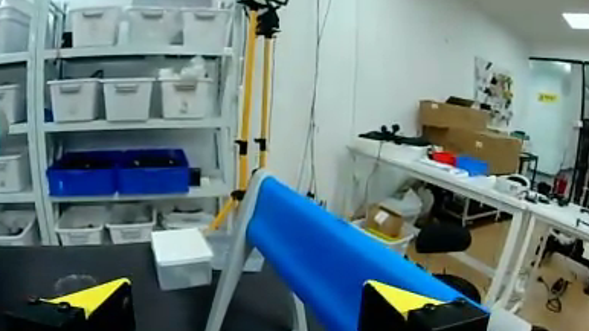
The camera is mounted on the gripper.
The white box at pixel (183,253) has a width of 0.10 m.
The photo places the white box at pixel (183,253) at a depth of 0.57 m.
